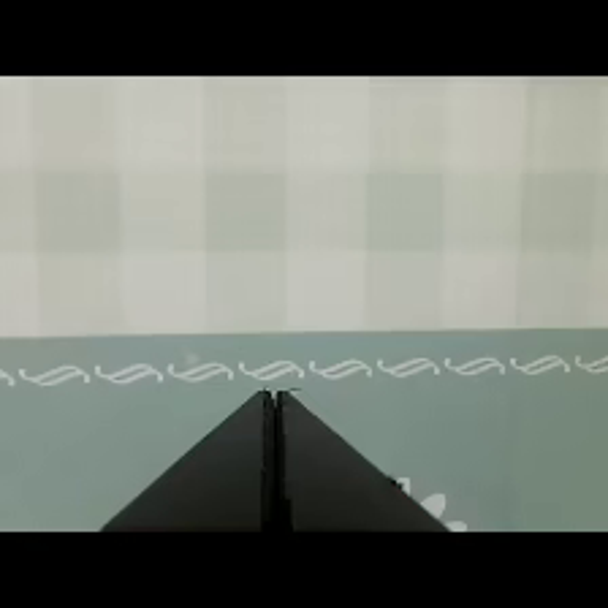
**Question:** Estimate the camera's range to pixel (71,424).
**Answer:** around 319 millimetres

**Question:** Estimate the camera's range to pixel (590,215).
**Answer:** around 335 millimetres

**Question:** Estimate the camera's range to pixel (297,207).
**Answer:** around 319 millimetres

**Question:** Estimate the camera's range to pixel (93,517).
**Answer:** around 326 millimetres

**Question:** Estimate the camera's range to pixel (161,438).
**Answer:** around 325 millimetres

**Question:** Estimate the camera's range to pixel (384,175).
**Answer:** around 321 millimetres

